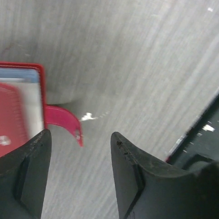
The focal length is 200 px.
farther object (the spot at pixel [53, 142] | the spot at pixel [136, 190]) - The spot at pixel [53, 142].
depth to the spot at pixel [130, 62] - 166 millimetres.
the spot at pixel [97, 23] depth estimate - 148 millimetres.
